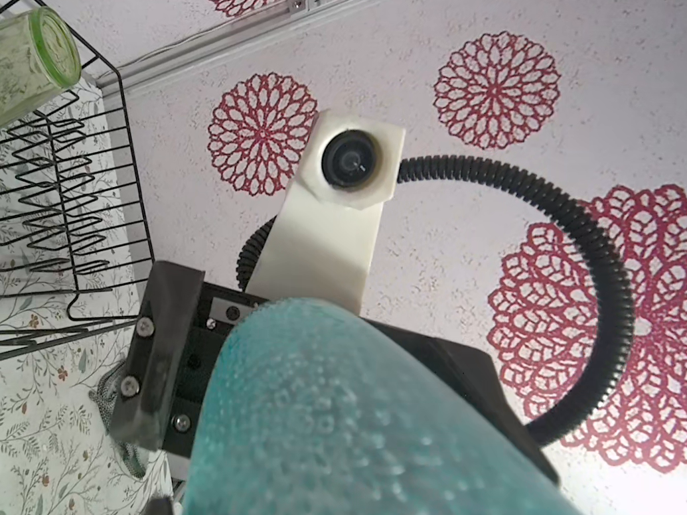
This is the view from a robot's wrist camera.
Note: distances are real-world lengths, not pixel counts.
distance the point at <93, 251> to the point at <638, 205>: 31.2 in
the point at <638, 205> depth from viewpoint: 32.2 in
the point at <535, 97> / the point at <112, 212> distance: 27.1 in
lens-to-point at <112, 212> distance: 27.5 in
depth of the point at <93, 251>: 23.3 in
